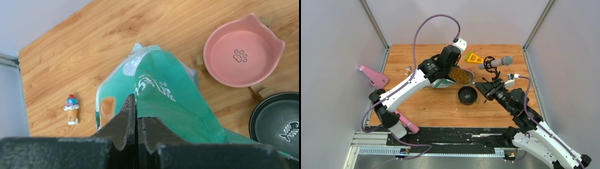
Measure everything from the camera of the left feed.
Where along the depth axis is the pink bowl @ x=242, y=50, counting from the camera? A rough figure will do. 40cm
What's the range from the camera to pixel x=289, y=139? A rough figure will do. 36cm
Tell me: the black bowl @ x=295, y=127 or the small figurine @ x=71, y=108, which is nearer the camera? the black bowl
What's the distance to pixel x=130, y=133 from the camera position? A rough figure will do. 8cm
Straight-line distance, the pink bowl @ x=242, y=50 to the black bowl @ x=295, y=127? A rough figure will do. 16cm
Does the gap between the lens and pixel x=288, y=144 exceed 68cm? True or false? false
